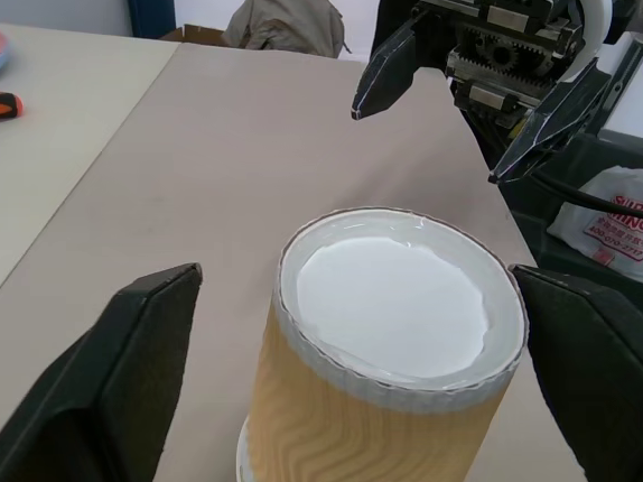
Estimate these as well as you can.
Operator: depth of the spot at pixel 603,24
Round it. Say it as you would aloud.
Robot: Nineteen centimetres.
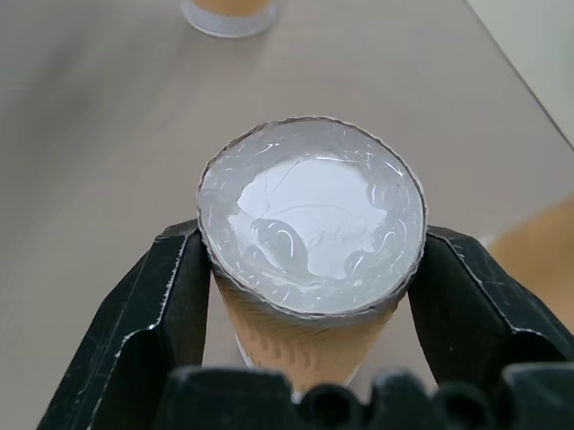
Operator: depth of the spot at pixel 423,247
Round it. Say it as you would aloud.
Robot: Nine centimetres.
